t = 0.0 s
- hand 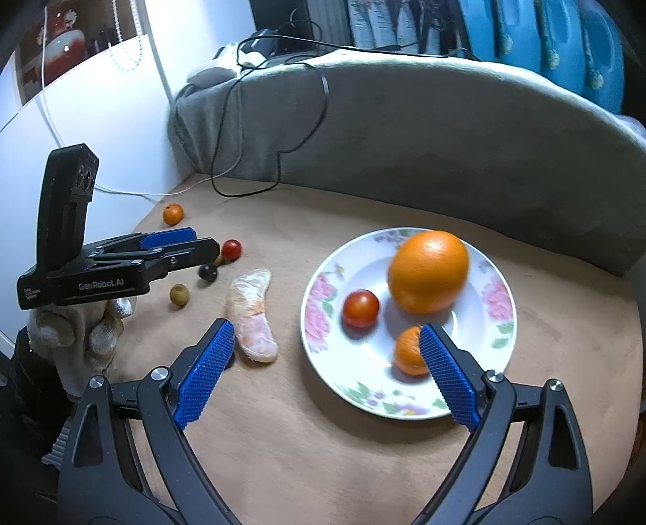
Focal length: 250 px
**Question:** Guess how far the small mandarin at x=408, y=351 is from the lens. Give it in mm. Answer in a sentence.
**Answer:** From where the picture was taken, the small mandarin at x=408, y=351 is about 158 mm away.

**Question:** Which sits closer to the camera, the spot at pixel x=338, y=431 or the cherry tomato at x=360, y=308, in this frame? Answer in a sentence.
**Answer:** Looking at the spot at pixel x=338, y=431 and the cherry tomato at x=360, y=308, the camera sits closer to the spot at pixel x=338, y=431.

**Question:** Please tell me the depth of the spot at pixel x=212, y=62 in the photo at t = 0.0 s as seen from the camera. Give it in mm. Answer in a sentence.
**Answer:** The image puts the spot at pixel x=212, y=62 in the photo at t = 0.0 s at a depth of 298 mm.

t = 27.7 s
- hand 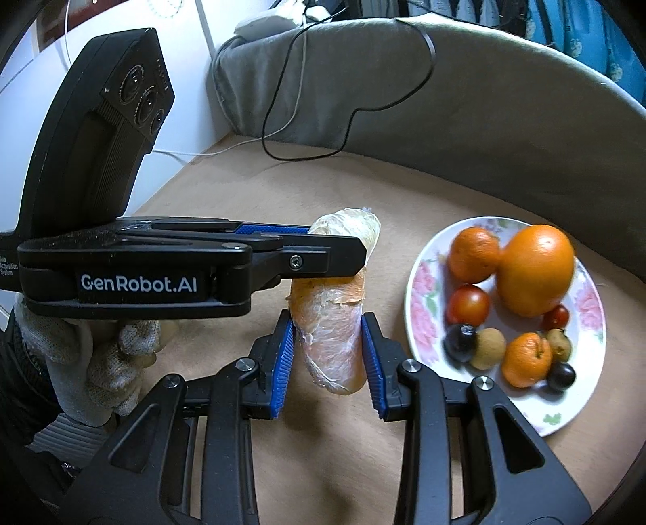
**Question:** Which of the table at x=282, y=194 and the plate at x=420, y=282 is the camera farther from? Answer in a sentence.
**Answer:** Between the table at x=282, y=194 and the plate at x=420, y=282, the greater distance from the camera belongs to the table.

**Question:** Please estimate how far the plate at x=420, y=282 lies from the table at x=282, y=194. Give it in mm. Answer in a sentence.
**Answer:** Measured point to point, the plate at x=420, y=282 and the table at x=282, y=194 are 198 mm apart.

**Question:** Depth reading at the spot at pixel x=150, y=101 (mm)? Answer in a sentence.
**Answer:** The scene depth at the spot at pixel x=150, y=101 is 85 mm.

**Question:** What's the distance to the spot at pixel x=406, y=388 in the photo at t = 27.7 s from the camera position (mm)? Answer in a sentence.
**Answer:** Seen from the camera, the spot at pixel x=406, y=388 in the photo at t = 27.7 s lies at a depth of 70 mm.

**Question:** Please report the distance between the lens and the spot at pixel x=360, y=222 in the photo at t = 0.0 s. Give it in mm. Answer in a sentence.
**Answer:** The spot at pixel x=360, y=222 in the photo at t = 0.0 s appears at a camera distance of 301 mm.

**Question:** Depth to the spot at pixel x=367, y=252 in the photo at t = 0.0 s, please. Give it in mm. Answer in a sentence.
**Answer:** The spot at pixel x=367, y=252 in the photo at t = 0.0 s is at a depth of 241 mm.

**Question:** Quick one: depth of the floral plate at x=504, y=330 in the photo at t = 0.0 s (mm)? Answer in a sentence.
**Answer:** Looking through the camera, the floral plate at x=504, y=330 in the photo at t = 0.0 s is about 150 mm away.

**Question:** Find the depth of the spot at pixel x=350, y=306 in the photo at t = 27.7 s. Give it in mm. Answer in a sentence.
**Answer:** The spot at pixel x=350, y=306 in the photo at t = 27.7 s sits 115 mm from the camera.

